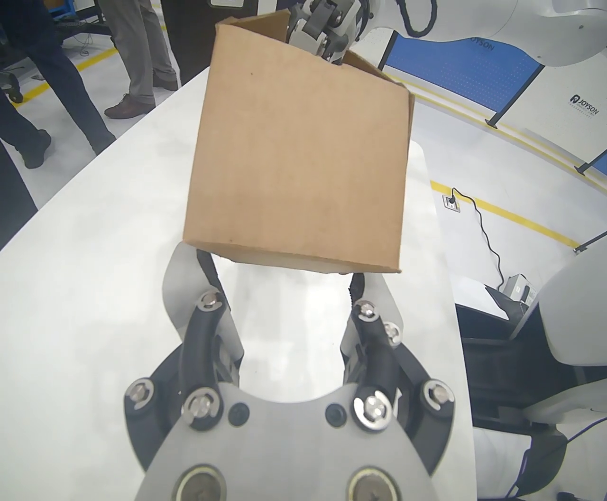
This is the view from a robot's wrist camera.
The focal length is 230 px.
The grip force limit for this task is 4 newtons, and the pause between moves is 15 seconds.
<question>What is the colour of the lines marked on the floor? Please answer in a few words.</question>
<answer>Yellow</answer>
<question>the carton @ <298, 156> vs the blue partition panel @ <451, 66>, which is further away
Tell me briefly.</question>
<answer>The blue partition panel, I'd say.</answer>
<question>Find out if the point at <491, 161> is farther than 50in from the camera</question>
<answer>Yes.</answer>
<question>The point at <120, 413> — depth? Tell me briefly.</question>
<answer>7.4in.</answer>
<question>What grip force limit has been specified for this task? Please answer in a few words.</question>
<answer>4 newtons</answer>
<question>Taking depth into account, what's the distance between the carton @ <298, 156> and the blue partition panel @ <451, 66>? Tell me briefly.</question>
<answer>Roughly 133.1in.</answer>
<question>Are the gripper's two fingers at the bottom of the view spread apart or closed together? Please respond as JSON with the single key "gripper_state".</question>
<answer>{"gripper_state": "spread apart"}</answer>
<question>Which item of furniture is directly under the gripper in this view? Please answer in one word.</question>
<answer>Table</answer>
